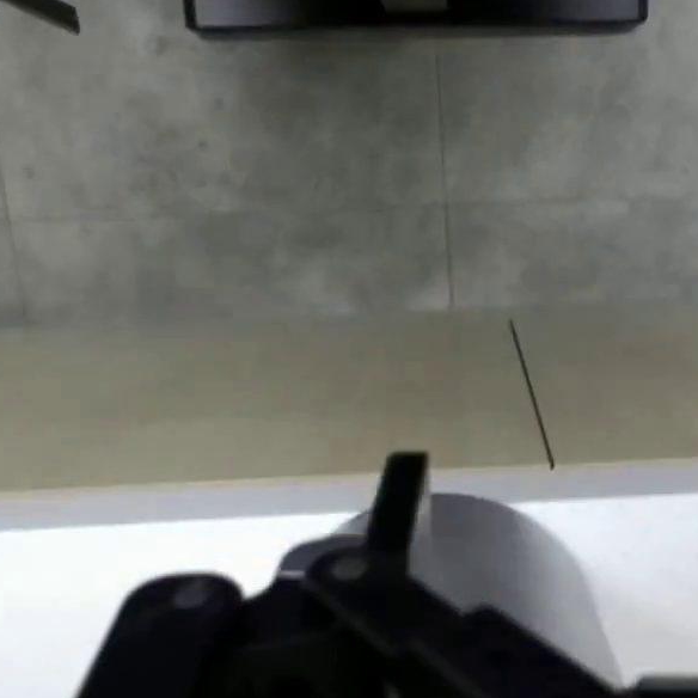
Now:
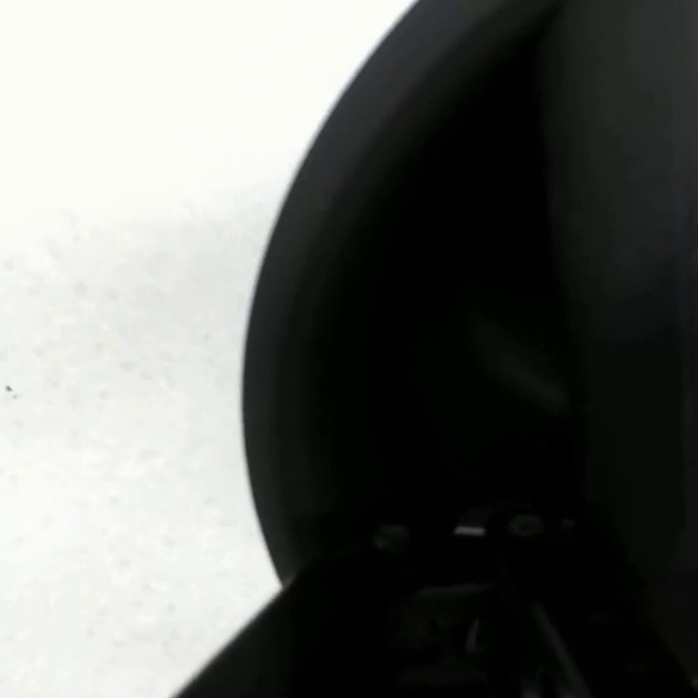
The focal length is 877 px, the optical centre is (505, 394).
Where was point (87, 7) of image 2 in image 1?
[109, 568]
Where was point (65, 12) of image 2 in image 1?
[97, 571]
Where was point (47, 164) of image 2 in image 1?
[89, 648]
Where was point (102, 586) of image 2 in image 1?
out of view
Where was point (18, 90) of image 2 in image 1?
[73, 612]
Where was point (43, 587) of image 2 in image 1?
out of view
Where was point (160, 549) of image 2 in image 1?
out of view
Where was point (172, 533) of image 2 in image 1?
out of view
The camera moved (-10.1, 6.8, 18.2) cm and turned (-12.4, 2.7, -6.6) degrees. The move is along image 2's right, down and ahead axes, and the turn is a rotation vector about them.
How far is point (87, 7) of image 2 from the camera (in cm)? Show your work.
Match in image 1: (109, 568)
Lens distortion: small
With the camera's turn undone = (109, 568) rotated by (12.4, -2.7, 6.6) degrees = (57, 329)
Parallax in y = 329 - 7 = 322 px
Pixels from centre = 329 - 394 = -65 px
Depth = (focal length * move down - pixels from centre * move ahead) / parallax = (877 * 6.8 - (-65) * 18.2) / 322 = (5963.6 - (-1183)) / 322 = 7146.6 / 322 = 22.2 cm
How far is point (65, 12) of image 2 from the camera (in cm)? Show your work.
Match in image 1: (97, 571)
Lens distortion: small
With the camera's turn undone = (97, 571) rotated by (12.4, -2.7, 6.6) degrees = (45, 330)
Parallax in y = 330 - 12 = 318 px
Pixels from centre = 330 - 394 = -64 px
Depth = (focal length * move down - pixels from centre * move ahead) / parallax = (877 * 6.8 - (-64) * 18.2) / 318 = (5963.6 - (-1164.8)) / 318 = 7128.4 / 318 = 22.4 cm
